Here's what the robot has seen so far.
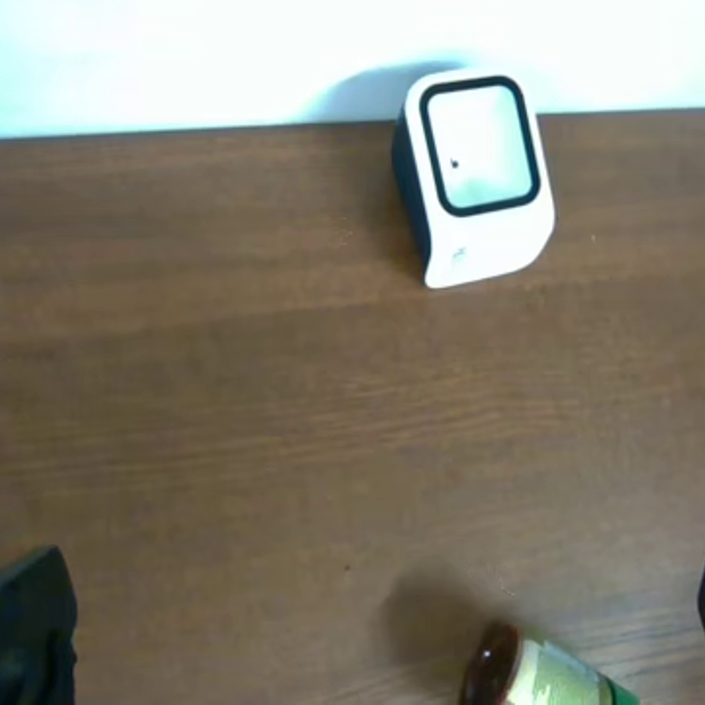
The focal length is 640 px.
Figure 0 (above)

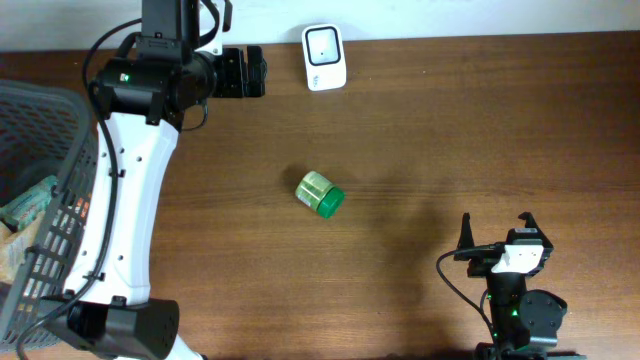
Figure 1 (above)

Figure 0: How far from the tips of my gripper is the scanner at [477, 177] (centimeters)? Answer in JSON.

{"answer_cm": 35.2}

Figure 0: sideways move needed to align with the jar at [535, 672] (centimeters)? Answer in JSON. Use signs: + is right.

{"right_cm": 7.8}

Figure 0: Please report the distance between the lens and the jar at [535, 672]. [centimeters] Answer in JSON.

{"answer_cm": 34.2}

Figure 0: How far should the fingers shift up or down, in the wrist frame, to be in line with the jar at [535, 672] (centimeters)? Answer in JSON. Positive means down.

{"down_cm": 23.3}

